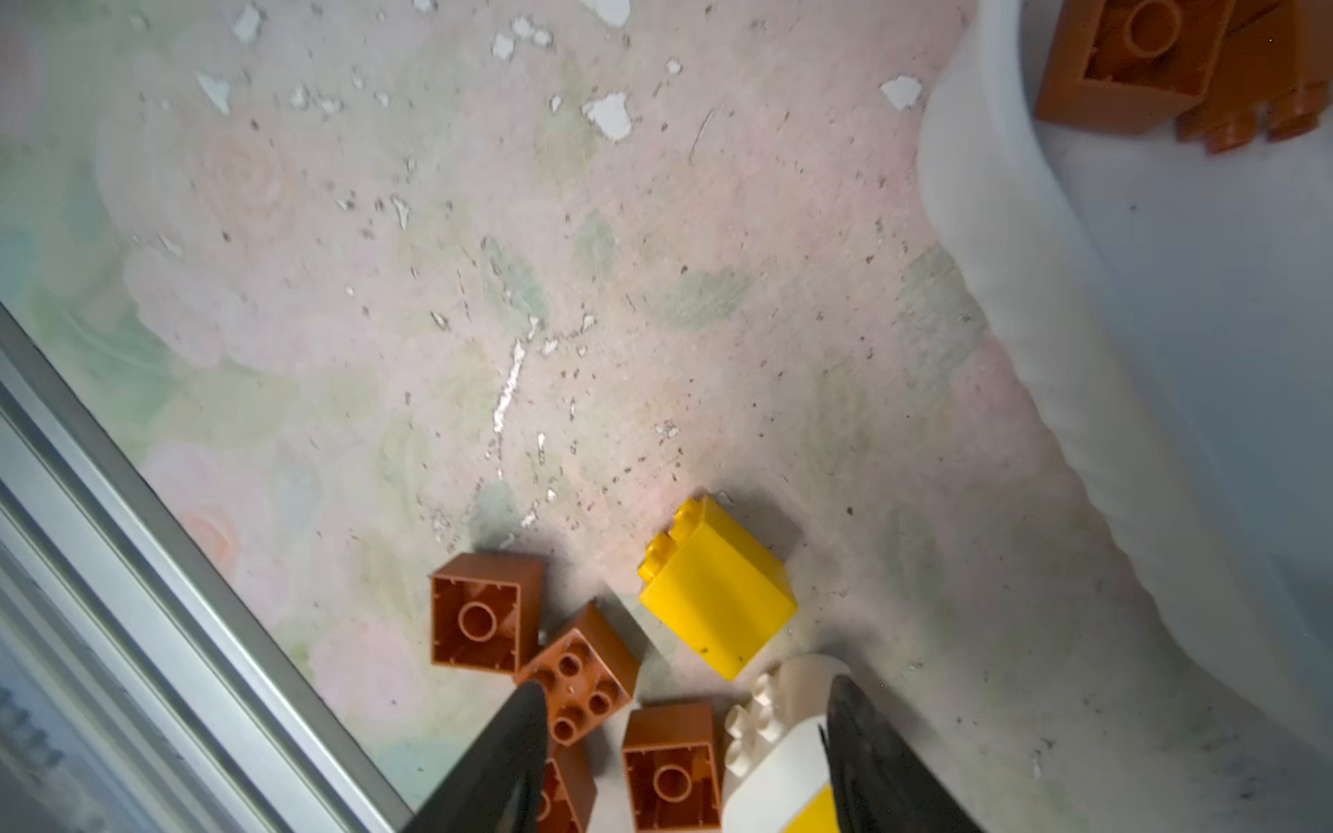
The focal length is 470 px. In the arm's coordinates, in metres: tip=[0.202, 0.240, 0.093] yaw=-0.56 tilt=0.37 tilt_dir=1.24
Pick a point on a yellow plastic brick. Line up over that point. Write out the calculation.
Yellow plastic brick: at (719, 588)
Where the gripper would land: (686, 593)
Offset right in the picture ≈ 0.010 m
Offset up in the picture ≈ 0.003 m
Picture right, in the arm's axes = (cos(yaw), sin(yaw)) = (cos(-0.56), sin(-0.56)) = (0.847, -0.531)
Picture up, in the arm's axes = (-sin(yaw), cos(yaw)) = (0.531, 0.847)
Move = offset right × picture right + offset up × picture up = 0.010 × (0.847, -0.531) + 0.003 × (0.531, 0.847) = (0.010, -0.003) m
Goal = tip + move = (0.202, 0.240) + (0.010, -0.003) = (0.212, 0.237) m
Length of the move = √(0.010² + (-0.003)²) = 0.010 m
Lined up to begin with (within 0.02 m)? 0.010 < 0.02, so yes
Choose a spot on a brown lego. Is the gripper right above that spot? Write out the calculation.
Brown lego: at (668, 747)
Where the gripper would land: (686, 593)
Offset right in the picture ≈ -0.006 m
Offset up in the picture ≈ -0.056 m
Picture right, in the arm's axes = (cos(yaw), sin(yaw)) = (cos(-0.56), sin(-0.56)) = (0.847, -0.531)
Picture up, in the arm's axes = (-sin(yaw), cos(yaw)) = (0.531, 0.847)
Move = offset right × picture right + offset up × picture up = -0.006 × (0.847, -0.531) + (-0.056) × (0.531, 0.847) = (-0.035, -0.044) m
Goal = tip + move = (0.202, 0.240) + (-0.035, -0.044) = (0.167, 0.196) m
Length of the move = √((-0.035)² + (-0.044)²) = 0.056 m
Lined up (within 0.02 m)? 0.056 ≥ 0.02, so no
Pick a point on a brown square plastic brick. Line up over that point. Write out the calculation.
Brown square plastic brick: at (483, 588)
Where the gripper would land: (686, 593)
Offset right in the picture ≈ -0.074 m
Offset up in the picture ≈ -0.008 m
Picture right, in the arm's axes = (cos(yaw), sin(yaw)) = (cos(-0.56), sin(-0.56)) = (0.847, -0.531)
Picture up, in the arm's axes = (-sin(yaw), cos(yaw)) = (0.531, 0.847)
Move = offset right × picture right + offset up × picture up = -0.074 × (0.847, -0.531) + (-0.008) × (0.531, 0.847) = (-0.067, 0.033) m
Goal = tip + move = (0.202, 0.240) + (-0.067, 0.033) = (0.135, 0.273) m
Length of the move = √((-0.067)² + 0.033²) = 0.075 m
Lined up to begin with (within 0.02 m)? 0.075 ≥ 0.02, so no
